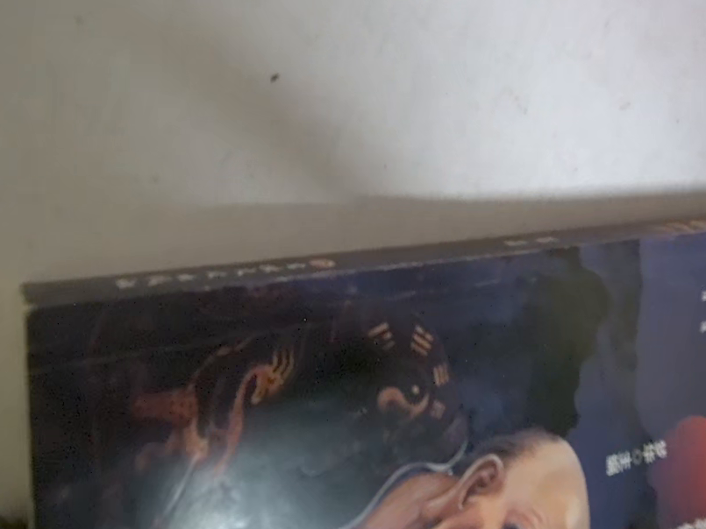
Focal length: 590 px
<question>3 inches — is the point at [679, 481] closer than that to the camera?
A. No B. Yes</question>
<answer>A</answer>
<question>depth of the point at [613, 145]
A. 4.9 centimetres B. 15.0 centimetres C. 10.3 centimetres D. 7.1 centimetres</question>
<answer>B</answer>
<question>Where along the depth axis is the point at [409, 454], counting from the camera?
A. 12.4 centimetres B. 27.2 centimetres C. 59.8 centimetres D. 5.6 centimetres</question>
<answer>A</answer>
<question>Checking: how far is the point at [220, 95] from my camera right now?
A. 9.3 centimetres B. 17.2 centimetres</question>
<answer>A</answer>
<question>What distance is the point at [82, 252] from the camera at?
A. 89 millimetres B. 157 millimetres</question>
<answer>A</answer>
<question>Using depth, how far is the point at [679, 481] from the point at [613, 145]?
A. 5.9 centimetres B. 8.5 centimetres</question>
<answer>B</answer>
